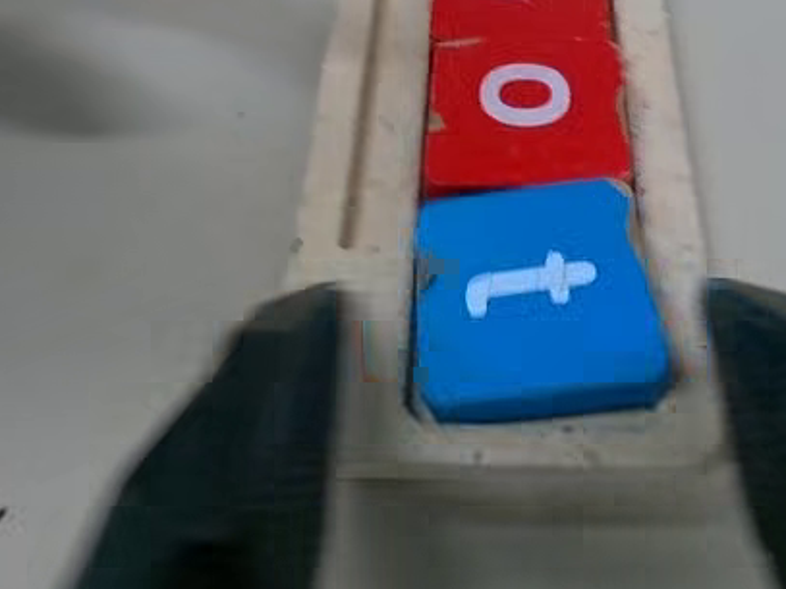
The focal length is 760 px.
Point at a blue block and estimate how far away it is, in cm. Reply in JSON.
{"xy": [539, 325], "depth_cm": 9.5}
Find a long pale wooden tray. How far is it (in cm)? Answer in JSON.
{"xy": [358, 203], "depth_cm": 11.4}
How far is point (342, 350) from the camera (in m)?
0.100
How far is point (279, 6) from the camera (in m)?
0.148
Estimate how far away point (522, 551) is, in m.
0.091
